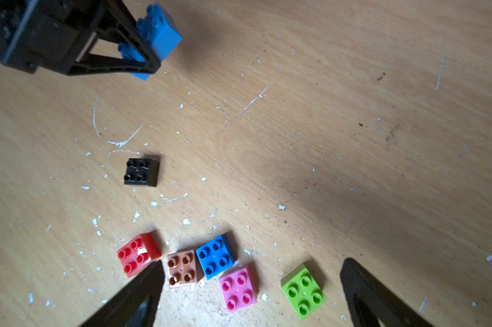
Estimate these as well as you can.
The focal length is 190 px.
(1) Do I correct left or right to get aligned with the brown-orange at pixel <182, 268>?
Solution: left
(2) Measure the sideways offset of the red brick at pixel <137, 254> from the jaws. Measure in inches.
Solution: left by 4.8 in
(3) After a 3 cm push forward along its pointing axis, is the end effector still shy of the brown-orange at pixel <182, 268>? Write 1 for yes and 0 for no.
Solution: 1
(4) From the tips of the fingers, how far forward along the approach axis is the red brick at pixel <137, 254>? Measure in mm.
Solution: ~79 mm
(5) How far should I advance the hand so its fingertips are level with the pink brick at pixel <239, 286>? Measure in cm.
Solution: ~5.4 cm
